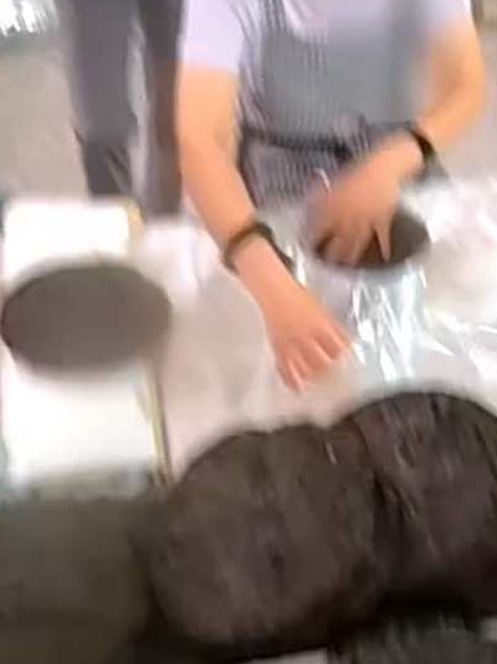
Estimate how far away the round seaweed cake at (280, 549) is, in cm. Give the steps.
Edge pixels: (150, 549), (381, 550)
True span ~ 20.2 cm
Span in pixels = sqrt((381 - 150)**2 + (550 - 549)**2) = 231 px
Focal length ~ 860 px
Distance = focal length * true span / span in pixels = 860 * 20.2 / 231 = 75.2 cm
